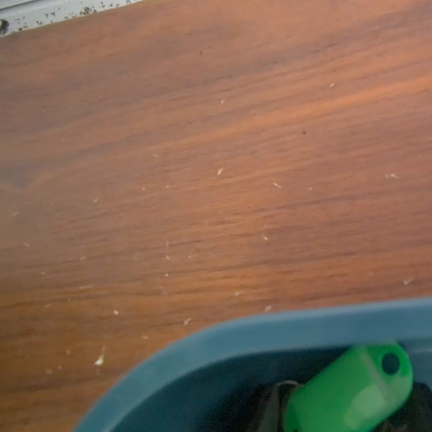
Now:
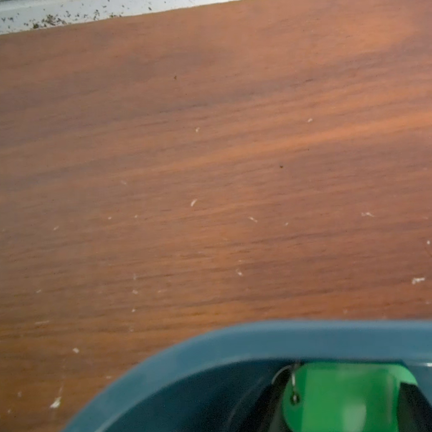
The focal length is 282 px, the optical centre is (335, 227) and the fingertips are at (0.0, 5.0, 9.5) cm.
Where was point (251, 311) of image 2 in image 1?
[277, 274]
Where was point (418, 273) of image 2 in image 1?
out of view
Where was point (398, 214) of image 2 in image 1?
[424, 175]
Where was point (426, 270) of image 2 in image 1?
out of view
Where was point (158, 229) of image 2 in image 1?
[188, 197]
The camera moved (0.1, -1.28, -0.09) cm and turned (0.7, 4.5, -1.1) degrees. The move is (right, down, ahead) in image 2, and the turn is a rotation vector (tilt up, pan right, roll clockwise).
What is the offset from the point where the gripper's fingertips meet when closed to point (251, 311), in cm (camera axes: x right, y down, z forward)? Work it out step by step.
Same point in image 1: (277, 274)
Lens distortion: small, but non-square pixels can throw off triangulation
Estimated depth: about 11.3 cm
Right of the camera: about -3.4 cm
Down from the camera: about 3.1 cm
From the fingertips = (right, down, depth) - fingertips = (-3.4, 3.1, 11.3) - (0.0, 5.0, 9.5) = (-3.4, -1.9, 1.8) cm
Between the fingers? no
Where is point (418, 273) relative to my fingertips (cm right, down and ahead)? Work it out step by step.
Same point in image 1: out of view, so can't triangulate
Estimated depth: about 11.3 cm
Right of the camera = (x - centre x) * depth / focal length = (418 - 335) * 11.3 / 282 = 3.3 cm
Down from the camera = (y - centre y) * depth / focal length = (273 - 227) * 11.3 / 282 = 1.8 cm
From the fingertips = (right, down, depth) - fingertips = (3.3, 1.8, 11.3) - (0.0, 5.0, 9.5) = (3.3, -3.2, 1.8) cm
Between the fingers? no
